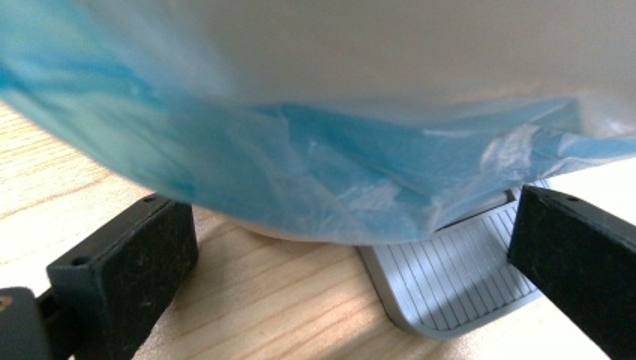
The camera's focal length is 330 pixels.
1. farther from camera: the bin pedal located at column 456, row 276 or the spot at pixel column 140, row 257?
bin pedal located at column 456, row 276
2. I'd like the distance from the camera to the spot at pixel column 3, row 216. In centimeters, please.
9.7
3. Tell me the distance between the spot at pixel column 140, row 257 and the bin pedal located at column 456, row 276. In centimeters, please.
7.6
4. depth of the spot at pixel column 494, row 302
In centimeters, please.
8.4
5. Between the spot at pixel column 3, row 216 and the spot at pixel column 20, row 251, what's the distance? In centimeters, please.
1.3
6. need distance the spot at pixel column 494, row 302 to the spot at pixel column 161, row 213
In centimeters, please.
8.5
